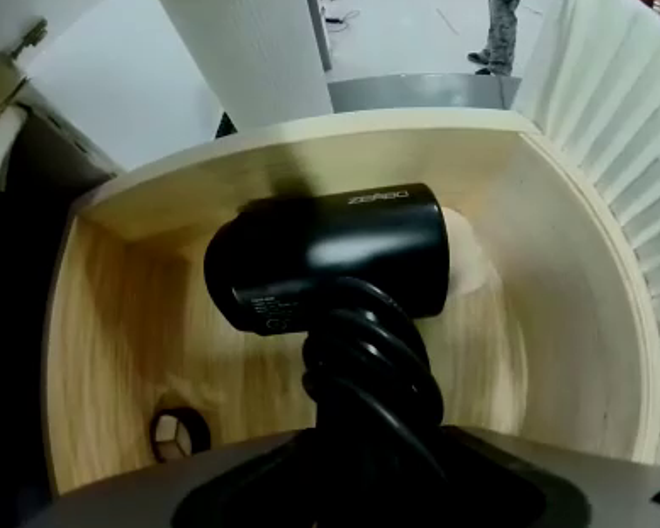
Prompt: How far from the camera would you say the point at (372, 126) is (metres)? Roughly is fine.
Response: 0.11 metres or so.

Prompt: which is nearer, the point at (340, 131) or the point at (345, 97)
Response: the point at (340, 131)

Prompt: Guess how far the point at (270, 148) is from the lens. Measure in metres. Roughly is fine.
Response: Roughly 0.12 metres.

